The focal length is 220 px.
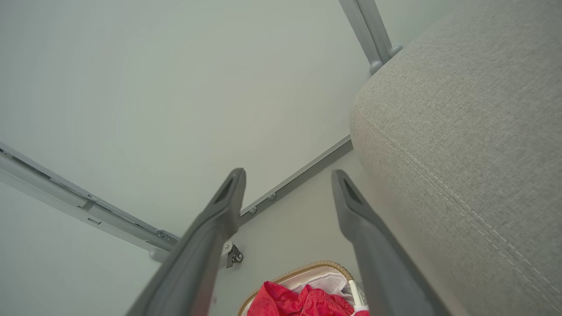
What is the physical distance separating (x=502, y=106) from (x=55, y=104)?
0.917 meters

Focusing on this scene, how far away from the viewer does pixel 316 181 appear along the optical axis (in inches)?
33.72

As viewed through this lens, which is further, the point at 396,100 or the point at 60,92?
the point at 60,92

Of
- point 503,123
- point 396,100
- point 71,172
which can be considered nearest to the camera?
point 503,123

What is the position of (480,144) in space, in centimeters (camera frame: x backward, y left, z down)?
(-18.7, -17.6, -2.6)

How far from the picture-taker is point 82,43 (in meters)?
0.501

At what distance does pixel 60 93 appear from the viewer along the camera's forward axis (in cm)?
55.5

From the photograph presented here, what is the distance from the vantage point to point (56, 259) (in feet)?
1.808

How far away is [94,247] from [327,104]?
852mm

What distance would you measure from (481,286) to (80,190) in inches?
41.29

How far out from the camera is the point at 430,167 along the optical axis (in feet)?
0.743

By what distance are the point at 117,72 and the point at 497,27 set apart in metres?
0.757

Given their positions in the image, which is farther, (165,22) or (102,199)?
(102,199)

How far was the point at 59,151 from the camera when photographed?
650mm

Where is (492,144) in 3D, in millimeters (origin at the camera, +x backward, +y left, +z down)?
(-178, -180, -25)

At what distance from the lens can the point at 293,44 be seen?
0.583 meters

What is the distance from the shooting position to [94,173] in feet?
2.370

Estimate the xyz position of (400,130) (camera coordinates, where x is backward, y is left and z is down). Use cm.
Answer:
(-27.4, -15.0, -5.6)

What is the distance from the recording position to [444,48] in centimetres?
27.8

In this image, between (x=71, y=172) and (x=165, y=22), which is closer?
(x=165, y=22)

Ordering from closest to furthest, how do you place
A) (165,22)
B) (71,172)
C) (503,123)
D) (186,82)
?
(503,123) → (165,22) → (186,82) → (71,172)

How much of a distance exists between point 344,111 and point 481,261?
60.9cm

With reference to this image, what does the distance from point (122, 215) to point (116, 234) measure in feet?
0.427
